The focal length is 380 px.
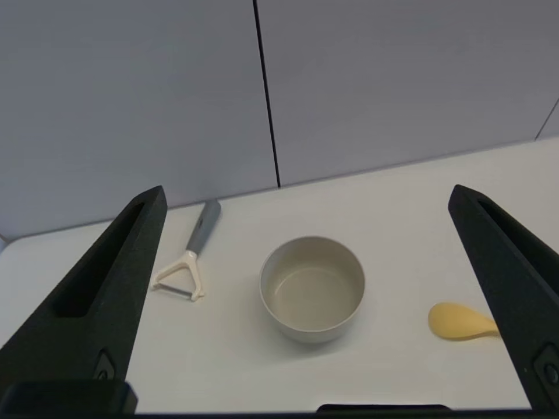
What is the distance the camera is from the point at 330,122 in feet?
1.584

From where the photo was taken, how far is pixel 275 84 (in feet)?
1.401

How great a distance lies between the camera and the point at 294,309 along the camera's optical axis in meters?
0.432

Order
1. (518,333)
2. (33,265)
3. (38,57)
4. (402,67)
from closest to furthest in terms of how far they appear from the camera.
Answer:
(518,333), (38,57), (402,67), (33,265)

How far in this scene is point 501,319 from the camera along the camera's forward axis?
0.093 meters

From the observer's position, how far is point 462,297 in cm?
43.3

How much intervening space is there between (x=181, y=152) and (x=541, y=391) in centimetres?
45.6

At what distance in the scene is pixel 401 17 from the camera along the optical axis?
1.276 ft

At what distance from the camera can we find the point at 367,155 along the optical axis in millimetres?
541

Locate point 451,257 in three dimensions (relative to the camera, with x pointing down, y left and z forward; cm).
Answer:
(5.9, -21.2, 46.4)

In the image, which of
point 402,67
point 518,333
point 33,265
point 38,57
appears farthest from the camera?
point 33,265

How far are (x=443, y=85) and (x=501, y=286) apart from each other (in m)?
0.436

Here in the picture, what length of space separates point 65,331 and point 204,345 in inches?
15.24

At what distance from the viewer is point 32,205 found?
0.514 m

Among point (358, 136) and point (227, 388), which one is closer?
point (227, 388)

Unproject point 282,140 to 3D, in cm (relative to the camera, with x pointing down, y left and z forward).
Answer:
(-9.1, -0.3, 49.5)

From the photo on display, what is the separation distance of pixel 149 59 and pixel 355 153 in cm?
29.5

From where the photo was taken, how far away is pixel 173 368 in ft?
1.373

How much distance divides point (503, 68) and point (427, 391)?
38.7cm

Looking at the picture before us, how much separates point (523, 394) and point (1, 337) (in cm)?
59.2

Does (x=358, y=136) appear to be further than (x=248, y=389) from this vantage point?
Yes

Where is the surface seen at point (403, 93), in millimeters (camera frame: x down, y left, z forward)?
(-144, -154, 466)

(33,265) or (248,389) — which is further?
(33,265)
